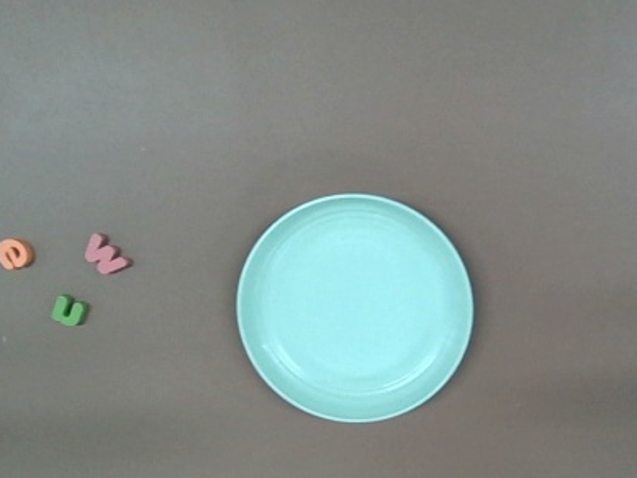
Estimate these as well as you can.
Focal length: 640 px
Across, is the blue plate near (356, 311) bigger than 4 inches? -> yes
